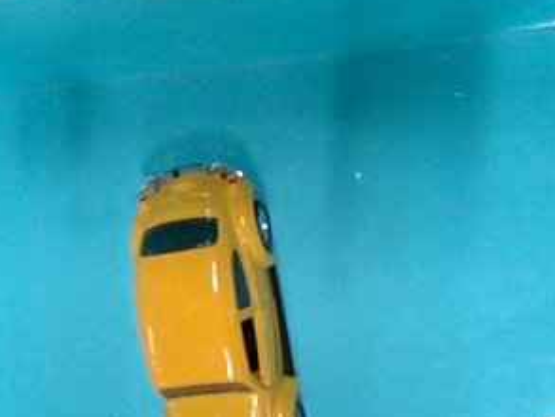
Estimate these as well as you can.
Q: Which is nearer to us in this shot, the point at (139,10) or the point at (59,319)?
A: The point at (139,10)
Q: How far does the point at (309,86) sit from the point at (139,10)?
A: Approx. 0.081 meters
Q: Less than 0.1 meters between the lens and the point at (309,86)? (Y/N)
A: N
Q: The point at (2,313): less than 0.2 meters from camera? (Y/N)
A: N
Q: Let me know the depth of the point at (88,317).
A: Approx. 0.274 meters
Q: Depth reading at the point at (2,270)?
A: Approx. 0.281 meters
